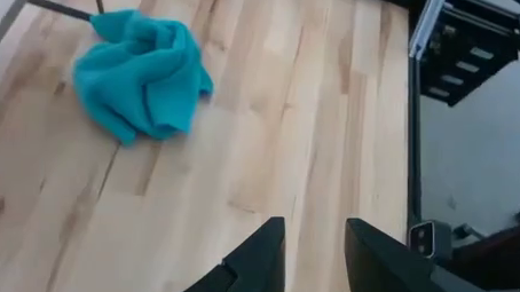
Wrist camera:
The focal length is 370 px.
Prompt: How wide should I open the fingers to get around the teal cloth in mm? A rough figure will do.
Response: 149 mm

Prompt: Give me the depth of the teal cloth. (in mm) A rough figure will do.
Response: 399 mm

